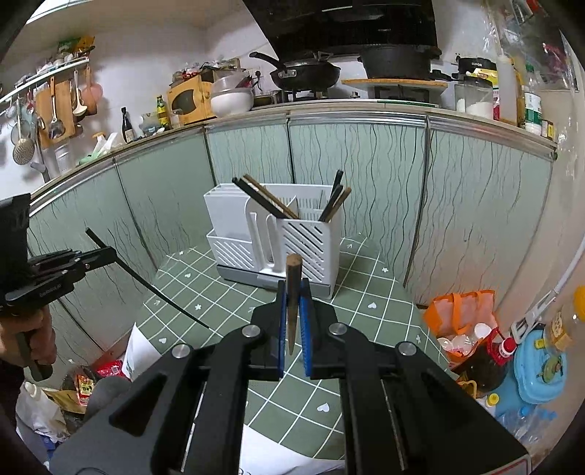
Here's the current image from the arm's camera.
(1) At what distance from the camera does the spot at pixel 181,199 appear?
A: 36 inches
B: 61 inches
Solution: A
(2) How far apart, point to point, are the spot at pixel 294,200 and the spot at pixel 285,57?
A: 46 inches
B: 94 inches
C: 22 inches
D: 195 inches
Solution: A
(3) the spot at pixel 285,57 vs the spot at pixel 294,200, which is further away
A: the spot at pixel 294,200
B: the spot at pixel 285,57
Solution: B
(4) Which of these two is further from the camera: the spot at pixel 453,232, the spot at pixel 359,318?
A: the spot at pixel 453,232
B: the spot at pixel 359,318
Solution: A
(5) The spot at pixel 215,100 to the spot at pixel 181,199, how far?
A: 43 inches
B: 28 inches
C: 67 inches
D: 18 inches
Solution: D
(6) How far is the spot at pixel 215,100 from me, looking through this camera?
A: 105 inches
B: 193 inches
C: 31 inches
D: 57 inches
Solution: C
(7) If I'm looking through this camera, how far away is the spot at pixel 112,345?
A: 5 inches
B: 26 inches
C: 12 inches
Solution: B
(8) how far is it the spot at pixel 112,345 to the spot at pixel 359,318
A: 20 inches
B: 81 inches
C: 163 inches
D: 40 inches
Solution: D
